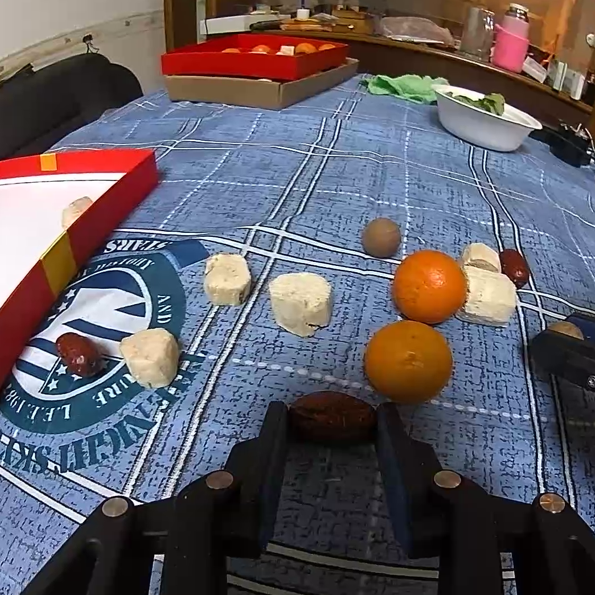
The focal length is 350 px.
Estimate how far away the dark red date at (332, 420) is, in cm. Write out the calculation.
Real span ≈ 1.9 cm
Endpoints: (332, 390), (332, 445)
Span in pixels = 445 − 390 = 55 px
Depth = focal length × real span / span in pixels = 350 × 1.9 / 55 = 12.1 cm
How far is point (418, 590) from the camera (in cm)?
8.8
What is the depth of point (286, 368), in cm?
14.4
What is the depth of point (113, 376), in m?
0.13
